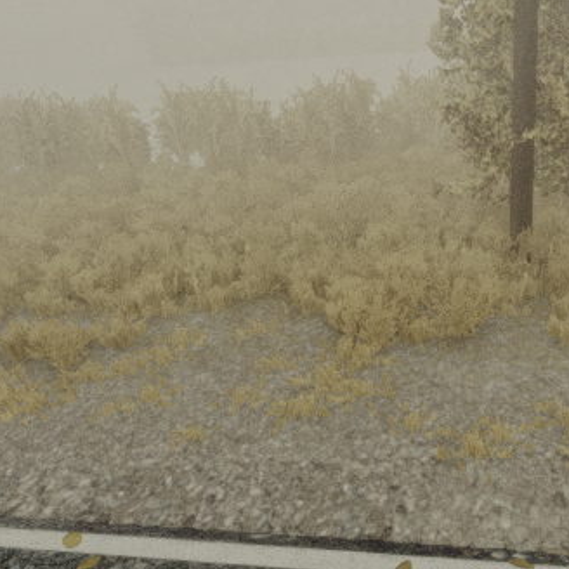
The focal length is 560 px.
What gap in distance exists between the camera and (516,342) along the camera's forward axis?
216 inches

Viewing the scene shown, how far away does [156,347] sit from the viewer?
6.36 m

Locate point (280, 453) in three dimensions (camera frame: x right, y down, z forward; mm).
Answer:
(-10, 1454, 4772)

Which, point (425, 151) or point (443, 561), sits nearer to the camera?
point (443, 561)

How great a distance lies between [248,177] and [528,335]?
7.55 metres

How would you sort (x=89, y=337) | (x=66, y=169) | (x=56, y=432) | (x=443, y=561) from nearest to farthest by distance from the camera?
(x=443, y=561)
(x=56, y=432)
(x=89, y=337)
(x=66, y=169)

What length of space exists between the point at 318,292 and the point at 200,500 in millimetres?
3532

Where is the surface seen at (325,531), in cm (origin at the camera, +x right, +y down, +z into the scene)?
(31, 177, 391)

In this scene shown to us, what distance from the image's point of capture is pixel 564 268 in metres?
5.85

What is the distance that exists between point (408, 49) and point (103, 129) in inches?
948

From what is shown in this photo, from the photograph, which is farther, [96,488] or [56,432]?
[56,432]

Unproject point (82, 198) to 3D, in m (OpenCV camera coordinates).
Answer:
(-3.54, -1.53, 10.96)

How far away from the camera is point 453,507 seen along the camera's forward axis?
3854 mm

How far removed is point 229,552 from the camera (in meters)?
3.81

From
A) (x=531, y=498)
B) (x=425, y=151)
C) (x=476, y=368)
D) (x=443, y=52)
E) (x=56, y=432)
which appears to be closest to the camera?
(x=531, y=498)

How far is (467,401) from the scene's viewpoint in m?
4.85

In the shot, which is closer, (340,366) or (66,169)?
(340,366)

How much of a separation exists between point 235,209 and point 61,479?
6.22m

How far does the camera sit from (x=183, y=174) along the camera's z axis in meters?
13.1

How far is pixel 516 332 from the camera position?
5.66 metres

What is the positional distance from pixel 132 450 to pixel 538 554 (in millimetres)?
3520

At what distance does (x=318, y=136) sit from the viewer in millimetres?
11898

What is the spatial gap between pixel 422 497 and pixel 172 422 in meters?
2.53
